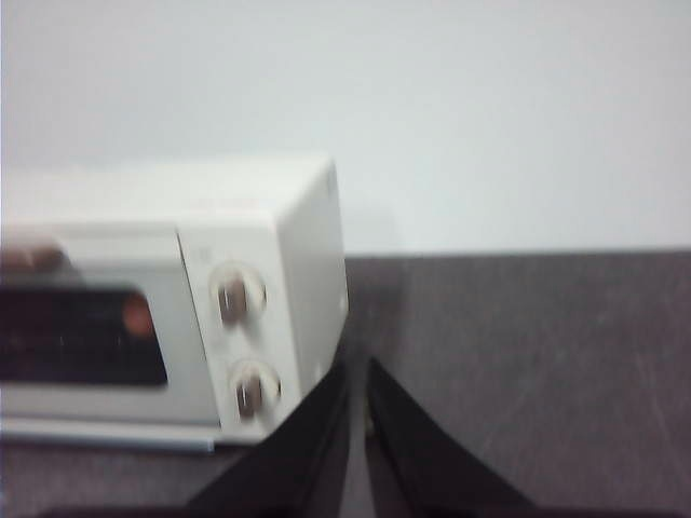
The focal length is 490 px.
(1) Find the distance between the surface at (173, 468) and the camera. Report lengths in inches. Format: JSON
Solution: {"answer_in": 14.7}
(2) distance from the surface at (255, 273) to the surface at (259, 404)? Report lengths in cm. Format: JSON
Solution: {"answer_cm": 9.6}
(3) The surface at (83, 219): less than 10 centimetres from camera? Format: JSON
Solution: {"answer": false}
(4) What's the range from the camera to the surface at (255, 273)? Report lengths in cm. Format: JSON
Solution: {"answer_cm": 30.3}
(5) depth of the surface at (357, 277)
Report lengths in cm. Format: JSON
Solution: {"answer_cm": 68.3}
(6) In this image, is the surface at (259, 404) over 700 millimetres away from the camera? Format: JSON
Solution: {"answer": false}
